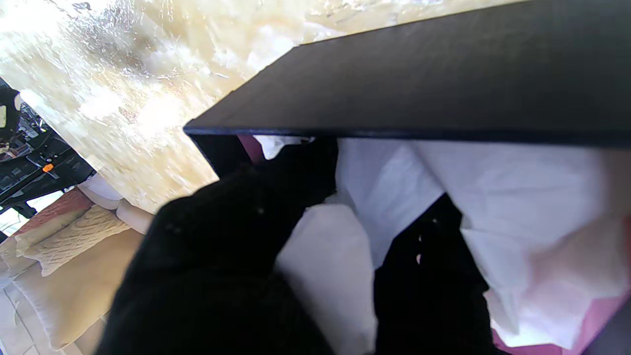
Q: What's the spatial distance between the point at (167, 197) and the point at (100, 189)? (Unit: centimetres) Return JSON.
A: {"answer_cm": 49.5}
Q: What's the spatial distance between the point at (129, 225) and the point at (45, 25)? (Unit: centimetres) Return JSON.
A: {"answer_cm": 47.9}
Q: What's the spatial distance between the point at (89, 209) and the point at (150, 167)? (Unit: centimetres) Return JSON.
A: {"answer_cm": 51.1}
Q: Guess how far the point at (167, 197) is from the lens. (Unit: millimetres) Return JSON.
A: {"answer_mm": 471}
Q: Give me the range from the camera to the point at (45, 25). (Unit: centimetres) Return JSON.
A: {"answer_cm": 27.1}
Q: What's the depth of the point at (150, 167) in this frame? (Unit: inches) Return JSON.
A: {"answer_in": 16.1}
